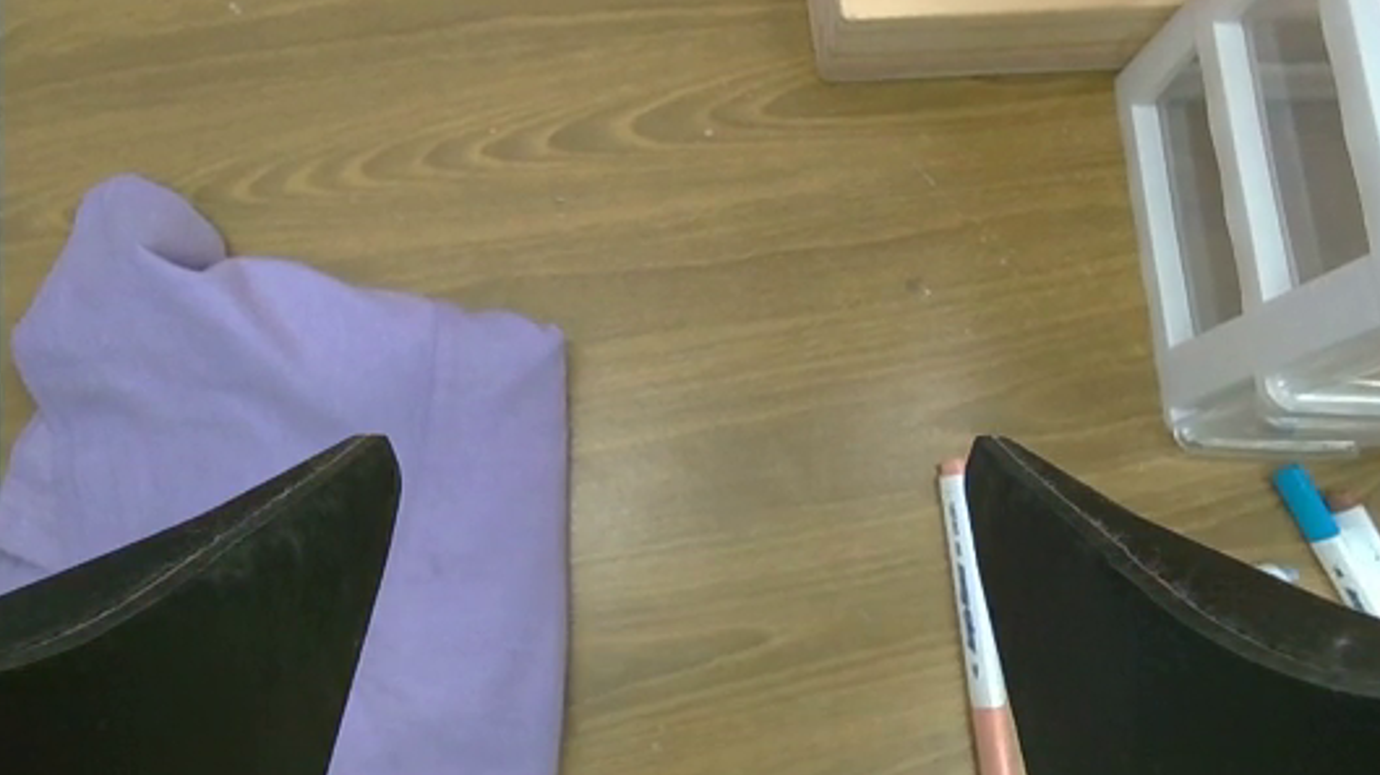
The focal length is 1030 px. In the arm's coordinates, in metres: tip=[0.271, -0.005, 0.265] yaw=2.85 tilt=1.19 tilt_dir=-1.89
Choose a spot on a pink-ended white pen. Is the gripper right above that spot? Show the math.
Pink-ended white pen: pixel (995, 755)
Where the gripper would land: (654, 581)
Offset right in the image ≈ 0.125 m
Offset up in the image ≈ -0.062 m
Image right, in the arm's axes = (cos(yaw), sin(yaw)) = (cos(2.85), sin(2.85)) = (-0.958, 0.287)
Image up, in the arm's axes = (-sin(yaw), cos(yaw)) = (-0.287, -0.958)
Move = offset right × image right + offset up × image up = 0.125 × (-0.958, 0.287) + (-0.062) × (-0.287, -0.958) = (-0.102, 0.095) m
Goal = tip + move = (0.271, -0.005) + (-0.102, 0.095) = (0.169, 0.090) m
Distance to move = √((-0.102)² + 0.095²) = 0.139 m
Lined up (within 0.02 m)? 0.139 ≥ 0.02, so no
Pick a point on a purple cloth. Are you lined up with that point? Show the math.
Purple cloth: pixel (189, 369)
Where the gripper would land: (654, 581)
Offset right in the image ≈ -0.163 m
Offset up in the image ≈ 0.068 m
Image right, in the arm's axes = (cos(yaw), sin(yaw)) = (cos(2.85), sin(2.85)) = (-0.958, 0.287)
Image up, in the arm's axes = (-sin(yaw), cos(yaw)) = (-0.287, -0.958)
Move = offset right × image right + offset up × image up = -0.163 × (-0.958, 0.287) + 0.068 × (-0.287, -0.958) = (0.137, -0.112) m
Goal = tip + move = (0.271, -0.005) + (0.137, -0.112) = (0.408, -0.117) m
Distance to move = √(0.137² + (-0.112)²) = 0.177 m
Lined up (within 0.02 m)? 0.177 ≥ 0.02, so no
